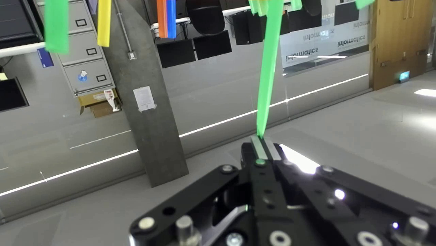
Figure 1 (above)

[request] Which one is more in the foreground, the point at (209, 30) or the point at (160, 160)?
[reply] the point at (209, 30)
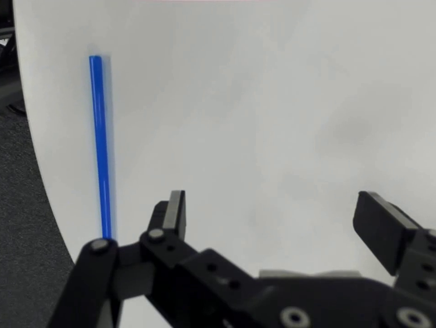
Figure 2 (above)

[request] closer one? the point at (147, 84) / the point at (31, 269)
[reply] the point at (147, 84)
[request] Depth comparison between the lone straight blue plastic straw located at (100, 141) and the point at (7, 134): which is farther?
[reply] the point at (7, 134)
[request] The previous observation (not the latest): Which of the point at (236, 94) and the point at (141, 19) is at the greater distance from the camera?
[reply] the point at (236, 94)
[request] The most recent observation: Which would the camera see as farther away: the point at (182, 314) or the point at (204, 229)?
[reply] the point at (204, 229)
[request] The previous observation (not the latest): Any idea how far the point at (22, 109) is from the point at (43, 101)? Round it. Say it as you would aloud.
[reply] twenty-five centimetres
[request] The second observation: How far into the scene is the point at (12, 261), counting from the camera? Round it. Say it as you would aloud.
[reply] one hundred forty-six centimetres
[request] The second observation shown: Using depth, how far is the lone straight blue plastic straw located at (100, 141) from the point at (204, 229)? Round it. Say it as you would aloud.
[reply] twelve centimetres
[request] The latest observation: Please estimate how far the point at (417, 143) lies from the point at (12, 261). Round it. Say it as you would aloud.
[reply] one hundred seventy-five centimetres
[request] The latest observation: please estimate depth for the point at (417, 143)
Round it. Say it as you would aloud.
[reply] twenty-two centimetres
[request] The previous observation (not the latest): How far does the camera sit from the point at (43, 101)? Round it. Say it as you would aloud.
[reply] three hundred four centimetres
